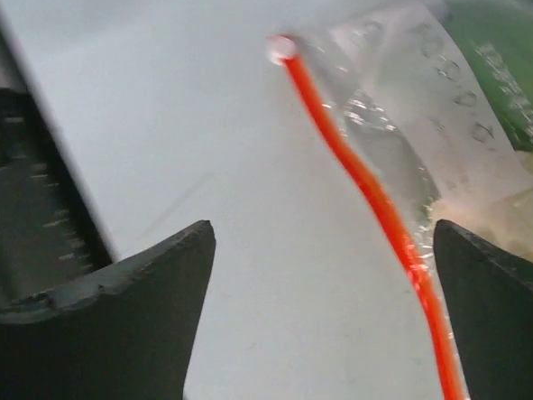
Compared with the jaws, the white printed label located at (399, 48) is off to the right.
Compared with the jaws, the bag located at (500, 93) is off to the right.
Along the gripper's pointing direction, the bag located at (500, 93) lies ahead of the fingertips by 7.2 centimeters.
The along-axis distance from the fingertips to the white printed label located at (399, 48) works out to 11.2 centimeters.
